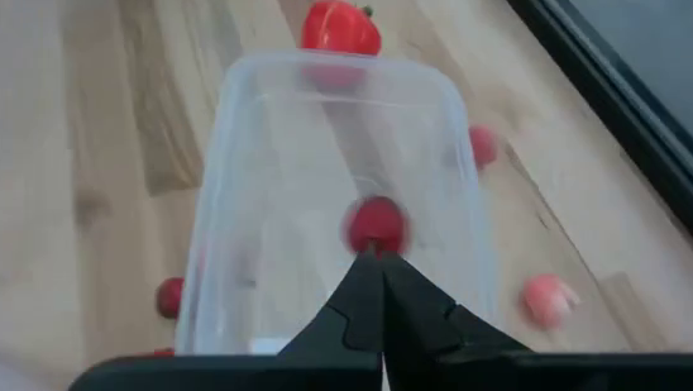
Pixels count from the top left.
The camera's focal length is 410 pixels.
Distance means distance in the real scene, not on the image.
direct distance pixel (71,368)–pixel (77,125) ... 0.159 m.
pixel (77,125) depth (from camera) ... 0.275 m.
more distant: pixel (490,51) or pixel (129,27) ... Pixel (490,51).
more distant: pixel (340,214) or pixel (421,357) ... Pixel (340,214).
